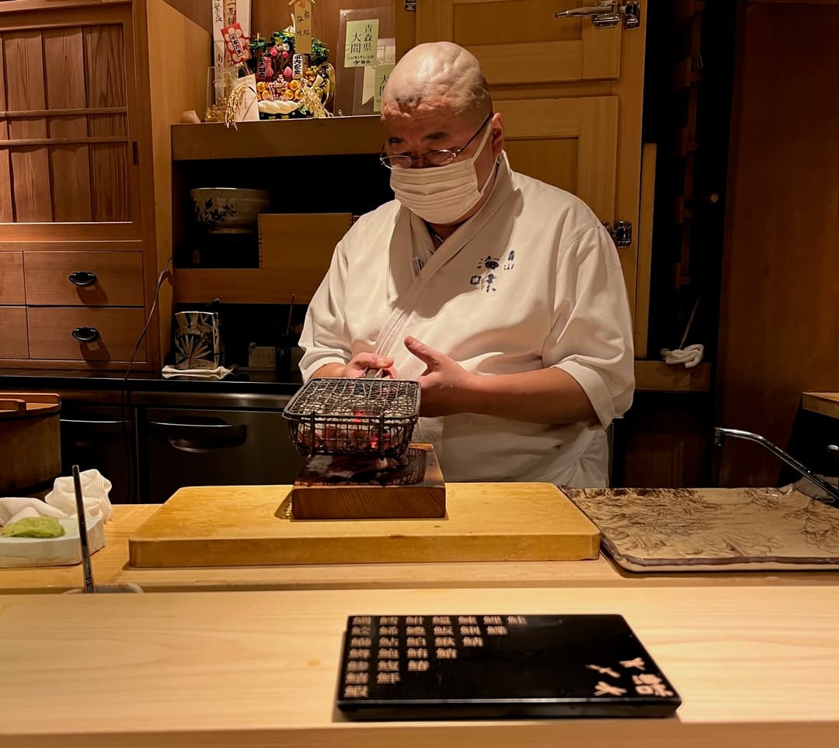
[request] Which one is more in the foreground, the white face mask at (440, 188) or the patterned ceramic vase at (198, 340)?
[reply] The white face mask.
[request] How far does the eyeglasses at (430, 155) lie from the point of view of this shot?
[reply] 155 centimeters.
[request] What's the z-distance of the white cloth napkin at (196, 372) from the camera?
[reply] 220 centimeters.
[request] What depth would a depth sensor at the camera report for the spot at pixel (823, 388)?
[reply] 213 centimeters.
